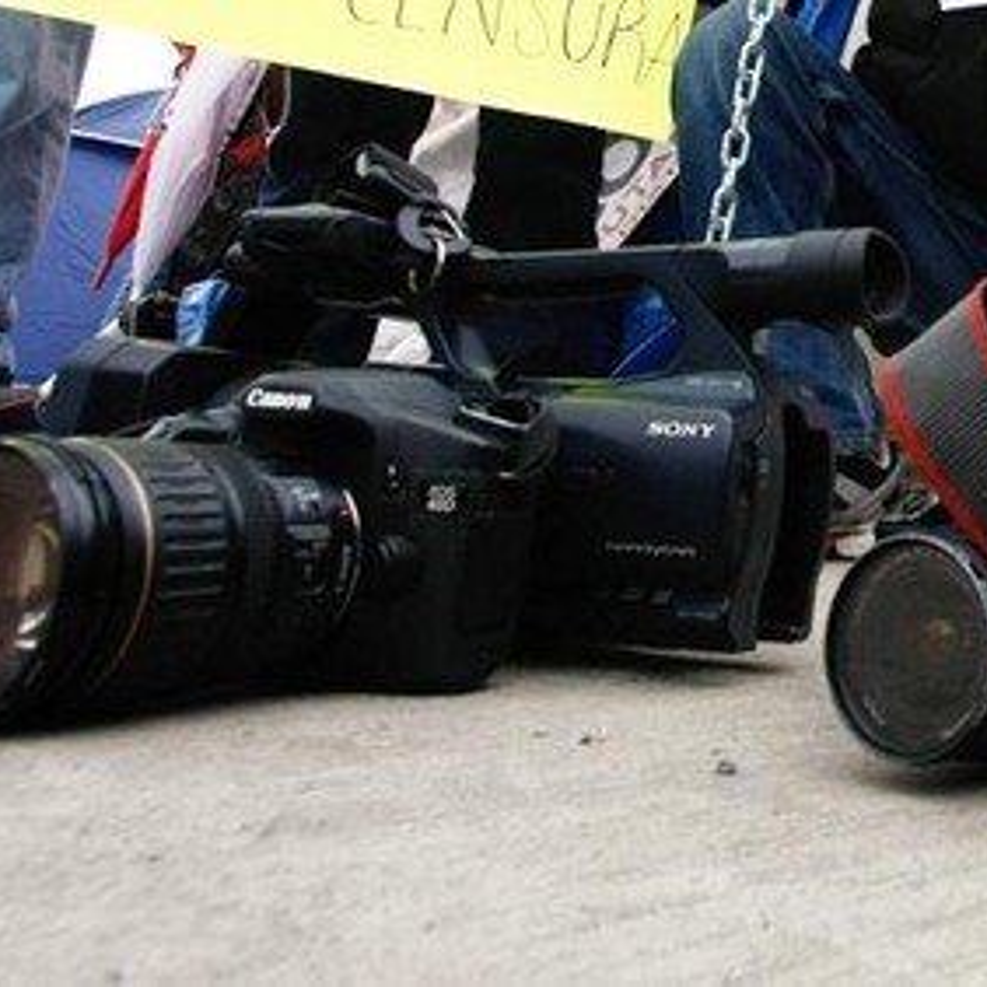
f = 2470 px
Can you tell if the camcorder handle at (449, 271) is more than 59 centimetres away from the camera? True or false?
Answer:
True.
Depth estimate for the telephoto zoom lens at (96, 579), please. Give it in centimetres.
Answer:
60 centimetres.
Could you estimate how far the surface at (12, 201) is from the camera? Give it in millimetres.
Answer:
988 millimetres.
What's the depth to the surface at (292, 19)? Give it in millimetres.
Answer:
817 millimetres.
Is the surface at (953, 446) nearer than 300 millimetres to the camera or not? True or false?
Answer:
False.
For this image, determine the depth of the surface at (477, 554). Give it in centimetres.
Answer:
69 centimetres.
